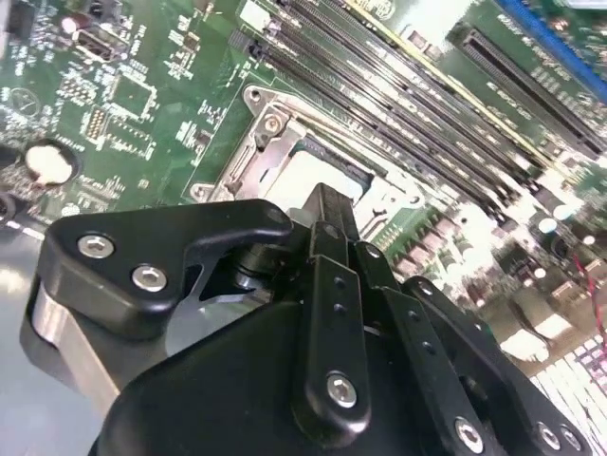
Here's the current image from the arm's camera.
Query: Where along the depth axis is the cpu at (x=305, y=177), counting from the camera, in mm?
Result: The camera is 180mm from the cpu at (x=305, y=177).
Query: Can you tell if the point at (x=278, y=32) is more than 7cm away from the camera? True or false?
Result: true
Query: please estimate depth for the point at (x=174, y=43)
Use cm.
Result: Approximately 15.5cm.
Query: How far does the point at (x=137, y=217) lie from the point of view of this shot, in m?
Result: It's roughly 0.083m from the lens.
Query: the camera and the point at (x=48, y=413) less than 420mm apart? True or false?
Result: true
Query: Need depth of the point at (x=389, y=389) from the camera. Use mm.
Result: Somewhere near 76mm.
